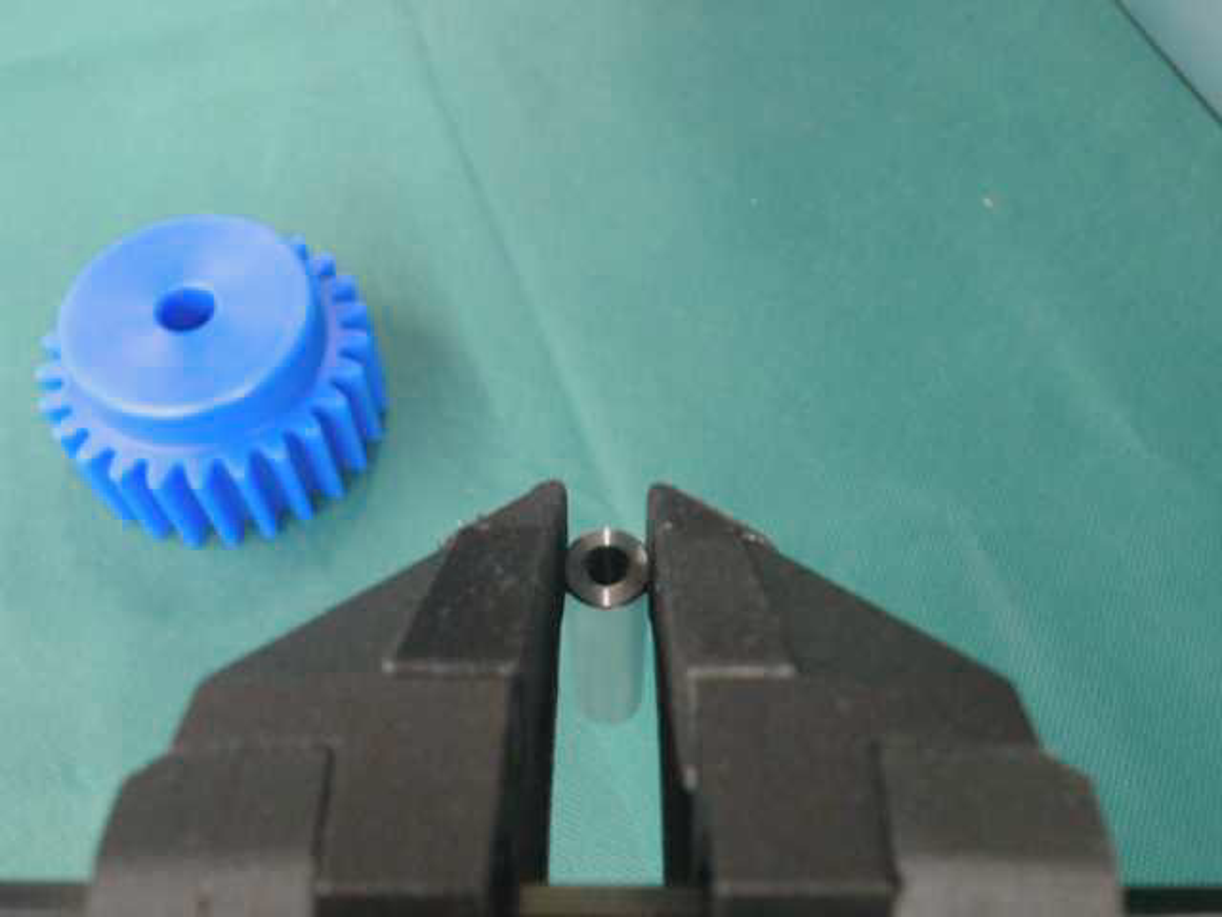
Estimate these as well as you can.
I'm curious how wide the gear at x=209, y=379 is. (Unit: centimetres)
7.7

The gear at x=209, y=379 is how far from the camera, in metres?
0.276

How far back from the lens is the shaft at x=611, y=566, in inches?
6.1

